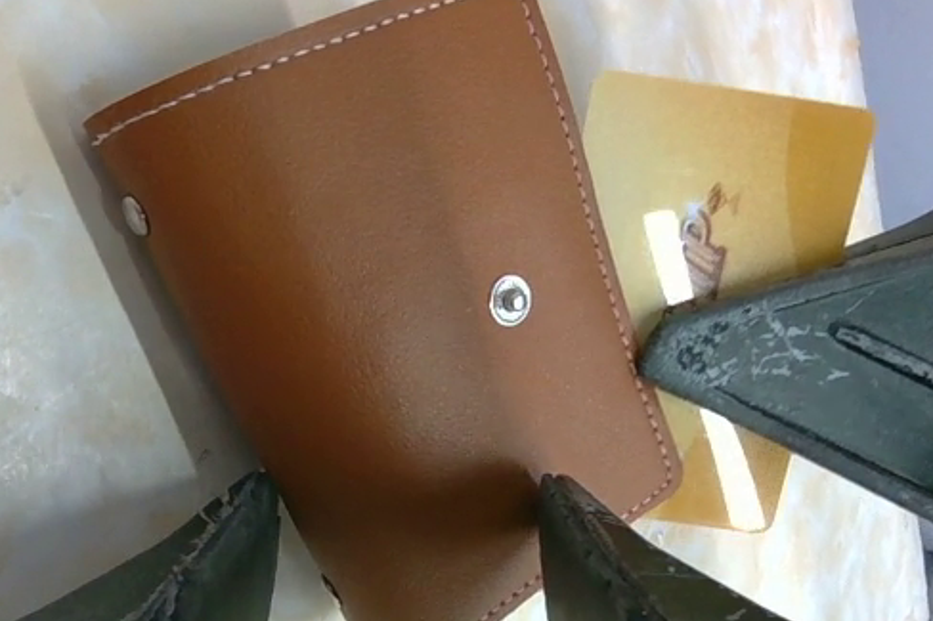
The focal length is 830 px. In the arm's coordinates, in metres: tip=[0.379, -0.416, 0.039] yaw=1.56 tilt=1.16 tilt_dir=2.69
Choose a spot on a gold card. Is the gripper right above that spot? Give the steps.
Gold card: at (725, 167)
Where the gripper would land: (403, 494)
Gap right in the picture ≈ 0.039 m
Gap up in the picture ≈ 0.059 m
Picture right, in the arm's axes = (cos(yaw), sin(yaw)) = (cos(1.56), sin(1.56)) = (0.011, 1.000)
Picture up, in the arm's axes = (-sin(yaw), cos(yaw)) = (-1.000, 0.011)
Move = gap right × picture right + gap up × picture up = 0.039 × (0.011, 1.000) + 0.059 × (-1.000, 0.011) = (-0.059, 0.040) m
New position = tip + move = (0.379, -0.416) + (-0.059, 0.040) = (0.320, -0.376) m
Distance to move = √((-0.059)² + 0.040²) = 0.071 m
Lined up (within 0.02 m)? 0.071 ≥ 0.02, so no
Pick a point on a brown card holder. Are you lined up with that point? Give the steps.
Brown card holder: at (347, 169)
Where the gripper would land: (403, 494)
Gap right in the picture ≈ -0.028 m
Gap up in the picture ≈ 0.049 m
Picture right, in the arm's axes = (cos(yaw), sin(yaw)) = (cos(1.56), sin(1.56)) = (0.011, 1.000)
Picture up, in the arm's axes = (-sin(yaw), cos(yaw)) = (-1.000, 0.011)
Move = gap right × picture right + gap up × picture up = -0.028 × (0.011, 1.000) + 0.049 × (-1.000, 0.011) = (-0.049, -0.027) m
New position = tip + move = (0.379, -0.416) + (-0.049, -0.027) = (0.330, -0.443) m
Distance to move = √((-0.049)² + (-0.027)²) = 0.056 m
Lined up (within 0.02 m)? 0.056 ≥ 0.02, so no
